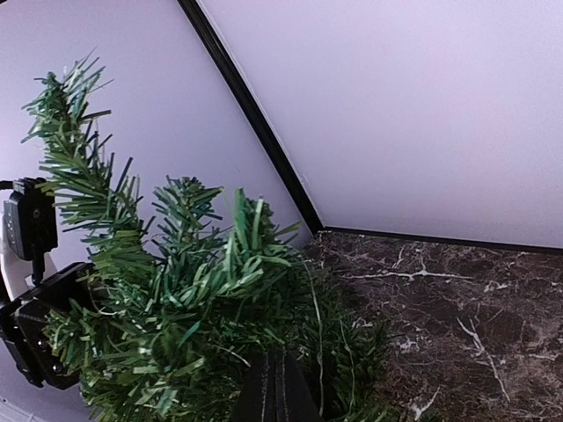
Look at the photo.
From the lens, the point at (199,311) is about 0.12 meters away.
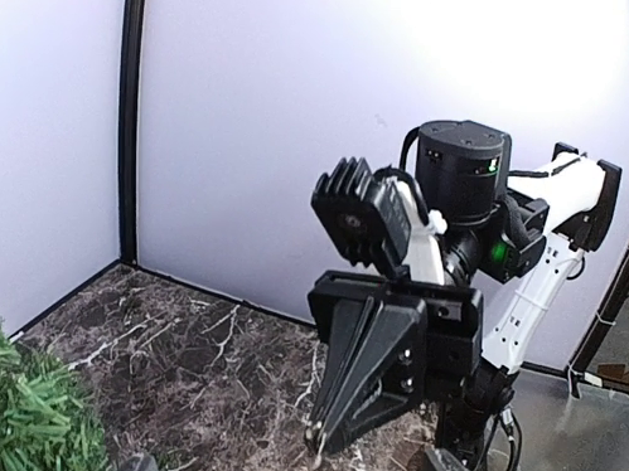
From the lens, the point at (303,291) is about 0.87 meters away.
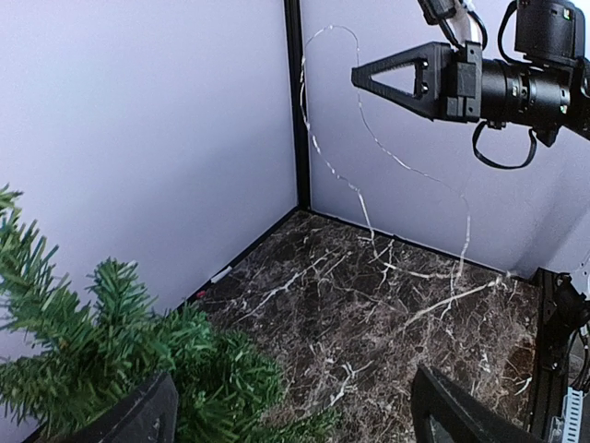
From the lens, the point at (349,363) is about 0.52 meters away.
